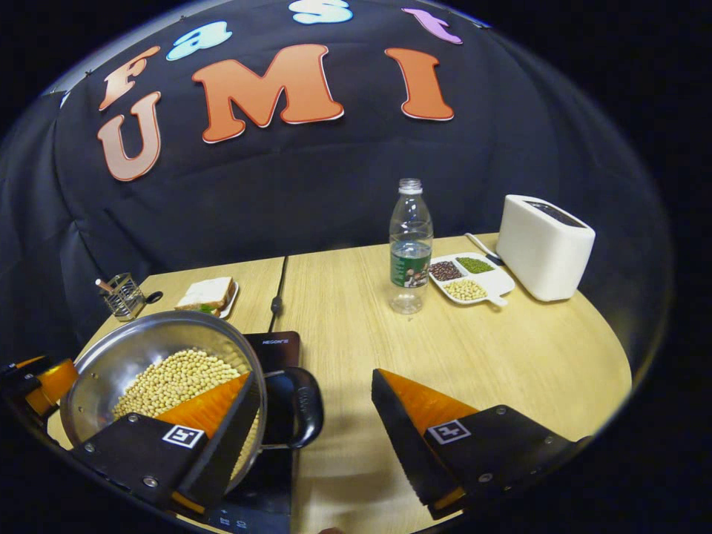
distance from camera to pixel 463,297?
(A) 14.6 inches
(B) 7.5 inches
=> (A)
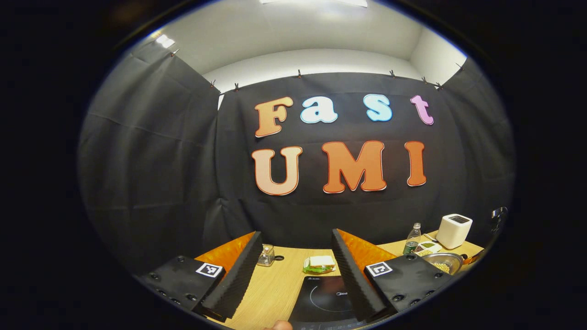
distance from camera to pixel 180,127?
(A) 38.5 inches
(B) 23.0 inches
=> (B)
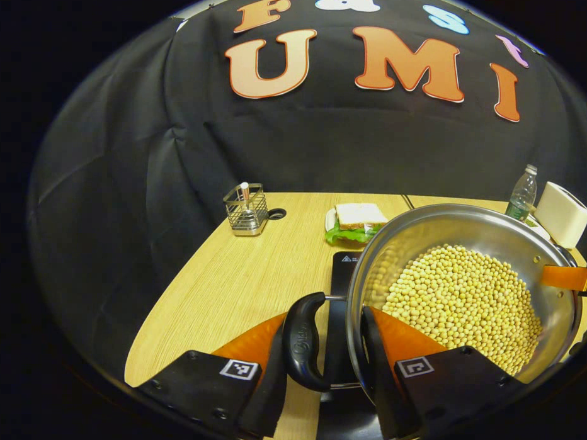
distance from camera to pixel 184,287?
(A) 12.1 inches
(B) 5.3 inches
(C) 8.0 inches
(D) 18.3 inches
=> (A)
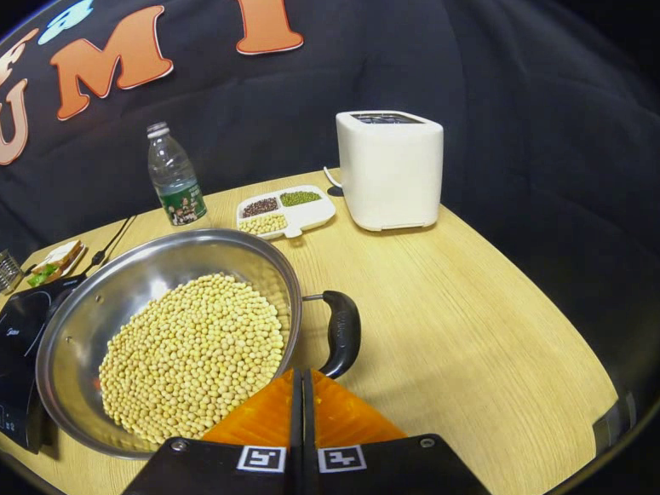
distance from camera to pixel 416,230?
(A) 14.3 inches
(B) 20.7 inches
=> (A)
